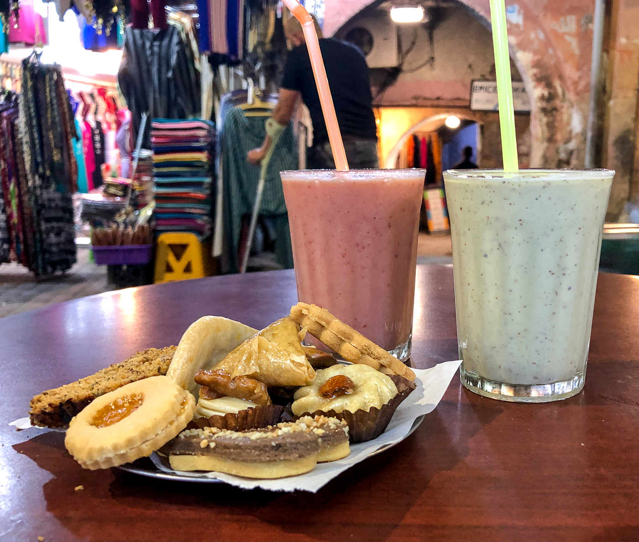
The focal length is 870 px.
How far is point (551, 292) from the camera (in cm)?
47.8
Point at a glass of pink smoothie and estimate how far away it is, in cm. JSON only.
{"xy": [357, 247], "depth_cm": 55.9}
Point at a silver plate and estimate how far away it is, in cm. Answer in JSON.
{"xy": [177, 476], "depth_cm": 36.8}
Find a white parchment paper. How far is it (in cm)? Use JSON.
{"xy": [360, 452], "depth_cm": 38.9}
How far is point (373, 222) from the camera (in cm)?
55.2
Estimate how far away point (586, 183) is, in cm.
46.4
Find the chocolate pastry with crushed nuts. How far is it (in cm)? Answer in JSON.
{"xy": [260, 448], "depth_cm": 36.9}
